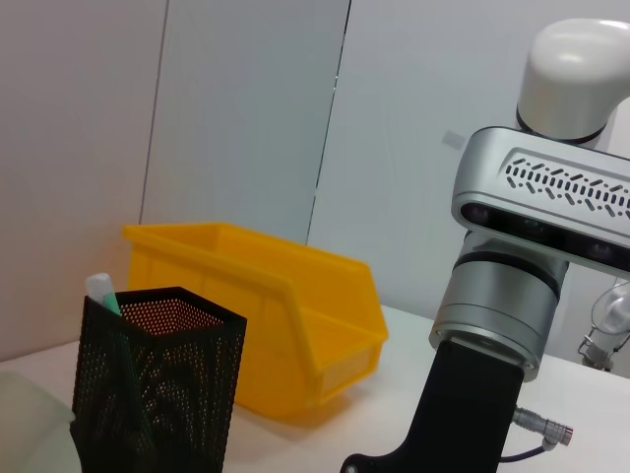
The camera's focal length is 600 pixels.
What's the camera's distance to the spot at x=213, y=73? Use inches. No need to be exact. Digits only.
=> 26
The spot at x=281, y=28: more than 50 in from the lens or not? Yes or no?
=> No.
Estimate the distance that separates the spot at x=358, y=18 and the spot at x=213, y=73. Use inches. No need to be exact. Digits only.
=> 14
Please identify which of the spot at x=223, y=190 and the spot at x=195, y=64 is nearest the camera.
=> spot at x=195, y=64
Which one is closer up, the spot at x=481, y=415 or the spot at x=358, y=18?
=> spot at x=481, y=415
